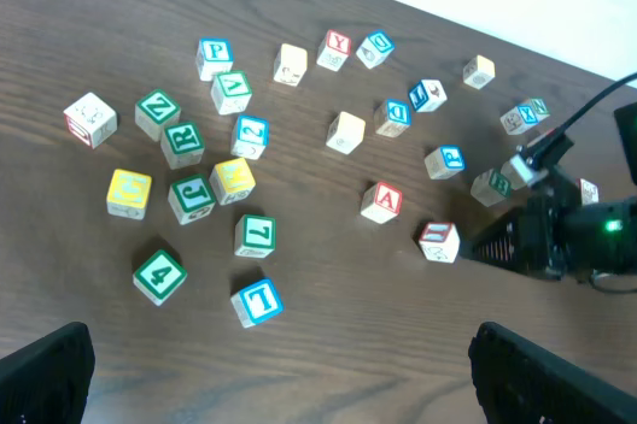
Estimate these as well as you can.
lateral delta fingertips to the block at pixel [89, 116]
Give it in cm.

Close to 16.2 centimetres to the left.

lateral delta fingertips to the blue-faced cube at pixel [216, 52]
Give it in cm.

Close to 6.5 centimetres to the left.

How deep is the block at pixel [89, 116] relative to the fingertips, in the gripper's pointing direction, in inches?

Around 10.4 inches to go.

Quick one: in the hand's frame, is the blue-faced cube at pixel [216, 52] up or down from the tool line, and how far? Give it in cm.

Shift 3.9 centimetres up.

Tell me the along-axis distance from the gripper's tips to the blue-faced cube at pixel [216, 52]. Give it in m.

0.363 metres.

